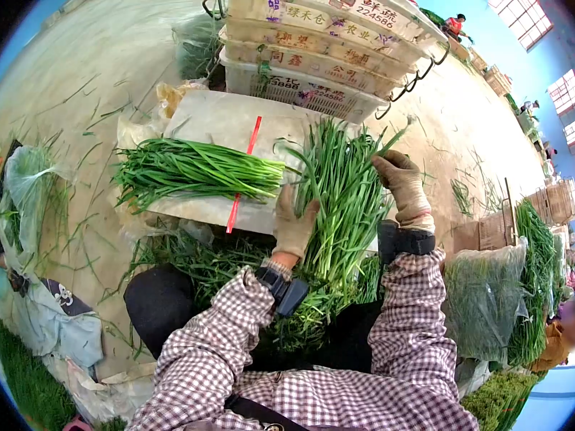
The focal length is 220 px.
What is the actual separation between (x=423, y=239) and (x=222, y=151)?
45.6 centimetres

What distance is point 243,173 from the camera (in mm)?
486

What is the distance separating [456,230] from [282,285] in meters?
1.321

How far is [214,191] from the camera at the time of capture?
494 millimetres

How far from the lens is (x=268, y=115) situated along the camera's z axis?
602mm

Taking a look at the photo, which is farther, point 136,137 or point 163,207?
point 136,137

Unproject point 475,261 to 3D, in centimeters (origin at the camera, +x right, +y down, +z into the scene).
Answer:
(92.5, 22.2, 77.3)

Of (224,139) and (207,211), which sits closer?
(207,211)

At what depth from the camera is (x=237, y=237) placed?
23.78 inches

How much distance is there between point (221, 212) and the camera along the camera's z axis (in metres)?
0.500

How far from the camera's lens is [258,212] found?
0.529 metres

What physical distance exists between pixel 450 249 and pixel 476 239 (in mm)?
409

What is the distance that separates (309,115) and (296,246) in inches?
18.01

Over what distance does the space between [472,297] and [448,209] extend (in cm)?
62.3

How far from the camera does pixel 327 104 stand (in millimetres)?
794

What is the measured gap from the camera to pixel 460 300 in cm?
77.9

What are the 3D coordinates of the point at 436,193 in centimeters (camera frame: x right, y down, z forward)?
(92.5, -14.5, 114.4)

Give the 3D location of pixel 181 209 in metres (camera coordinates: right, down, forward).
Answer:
(-0.253, -0.016, 0.485)

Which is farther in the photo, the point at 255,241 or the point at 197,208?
the point at 255,241

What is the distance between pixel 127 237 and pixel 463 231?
6.080 ft

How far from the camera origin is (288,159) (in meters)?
0.583
